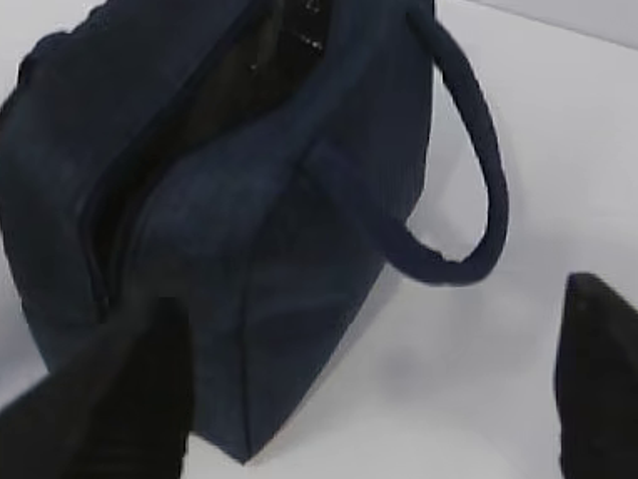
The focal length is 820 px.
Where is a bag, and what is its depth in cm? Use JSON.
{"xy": [214, 147], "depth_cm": 31.7}
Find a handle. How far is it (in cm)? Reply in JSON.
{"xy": [418, 261], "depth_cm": 32.4}
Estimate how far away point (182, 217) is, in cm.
30.0
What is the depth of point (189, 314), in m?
0.337
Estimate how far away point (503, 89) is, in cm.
61.8
